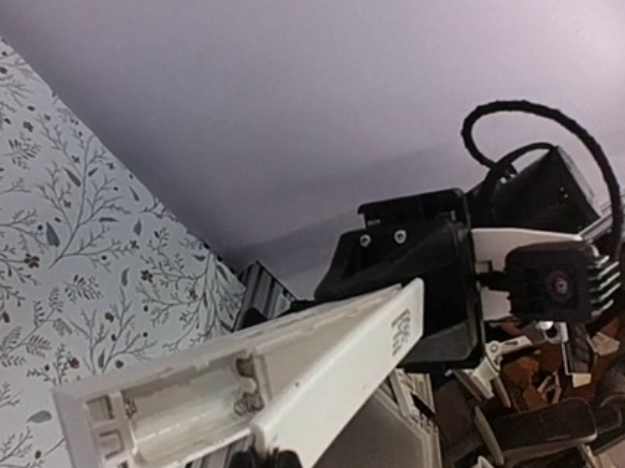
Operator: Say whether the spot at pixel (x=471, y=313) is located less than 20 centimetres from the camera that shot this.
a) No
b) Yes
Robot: a
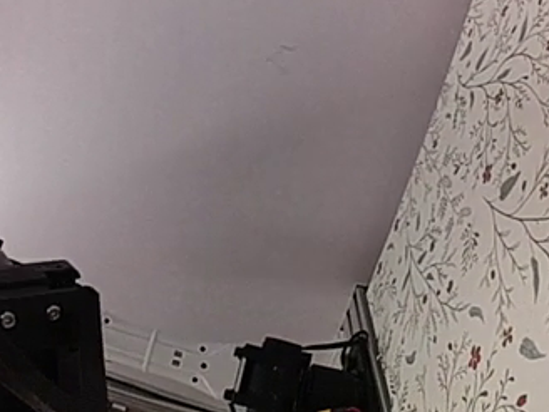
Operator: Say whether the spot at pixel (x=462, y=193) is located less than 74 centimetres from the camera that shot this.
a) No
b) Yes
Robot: b
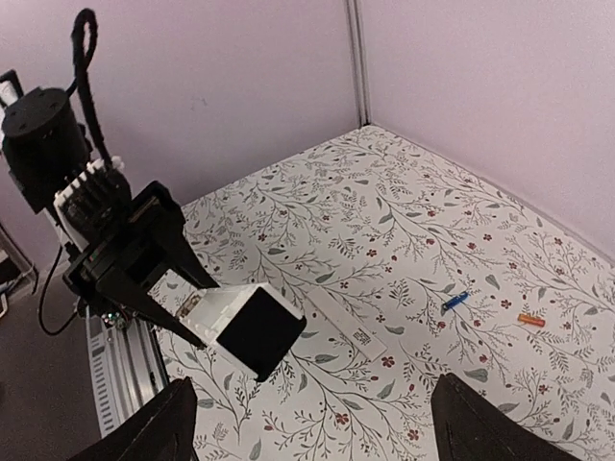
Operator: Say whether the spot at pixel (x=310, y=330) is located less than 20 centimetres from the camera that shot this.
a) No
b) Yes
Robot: a
